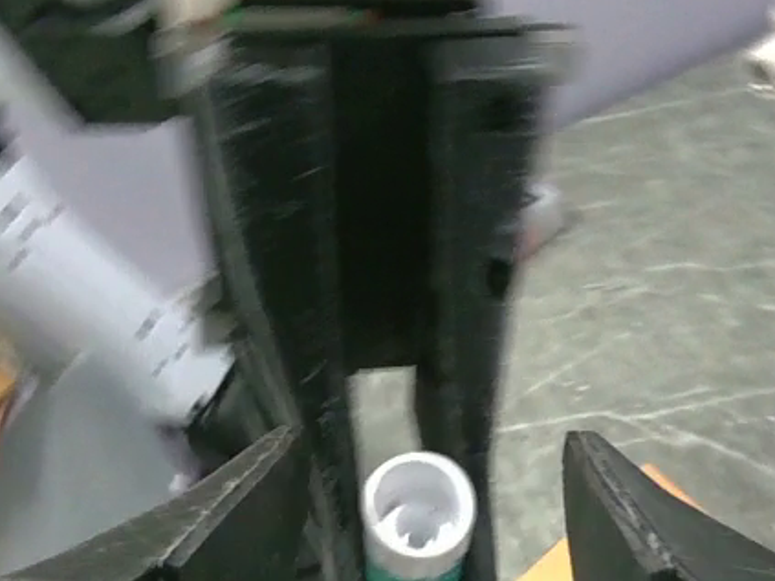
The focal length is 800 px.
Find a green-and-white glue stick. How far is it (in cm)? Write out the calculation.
Location: (418, 495)
Opposite edges: (367, 550), (466, 550)
Size in the image = 466 − 367 = 99 px
Real size ≈ 1.8 cm
Depth = focal length × real size ÷ size in the image = 800 × 1.8 ÷ 99 = 14.5 cm
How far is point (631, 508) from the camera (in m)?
0.10
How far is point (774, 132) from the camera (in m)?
0.74
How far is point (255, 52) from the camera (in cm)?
13.6
